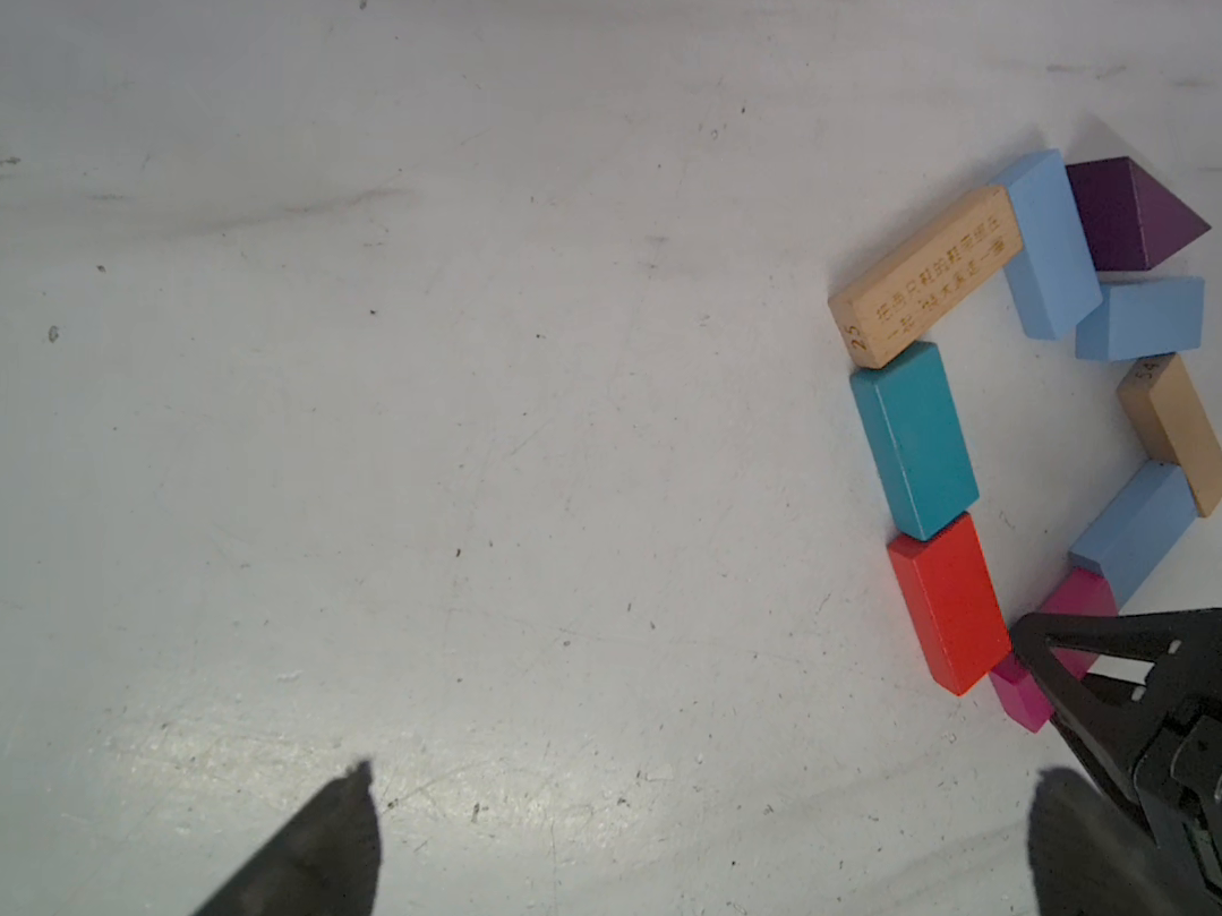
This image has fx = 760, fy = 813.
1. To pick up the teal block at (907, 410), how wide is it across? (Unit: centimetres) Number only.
3.3
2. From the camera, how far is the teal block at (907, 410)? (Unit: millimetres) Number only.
260
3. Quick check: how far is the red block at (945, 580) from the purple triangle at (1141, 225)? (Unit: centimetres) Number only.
14.1
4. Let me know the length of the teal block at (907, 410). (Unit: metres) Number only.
0.062
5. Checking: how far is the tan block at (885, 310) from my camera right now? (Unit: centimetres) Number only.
25.2
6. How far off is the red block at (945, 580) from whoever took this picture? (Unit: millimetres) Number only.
278
